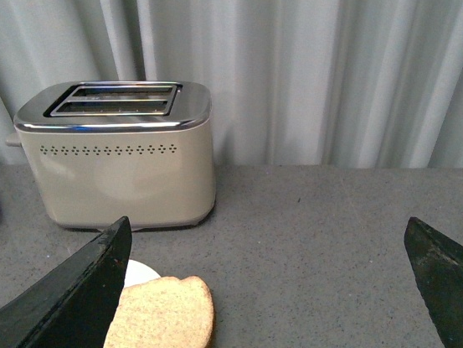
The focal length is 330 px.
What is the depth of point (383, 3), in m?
0.526
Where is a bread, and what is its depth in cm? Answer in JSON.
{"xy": [167, 310], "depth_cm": 35.6}
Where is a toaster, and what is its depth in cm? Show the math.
Pixel: (115, 150)
Endpoints: (28, 158), (212, 153)
Apparent size = √((212 - 28)² + (158 - 153)²) = 184 px
Physical size ≈ 23.7 cm
Distance = focal length · physical size / apparent size = 330 · 23.7 / 184 = 42.5 cm
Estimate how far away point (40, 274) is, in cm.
43.5
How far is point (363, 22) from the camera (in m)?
0.562
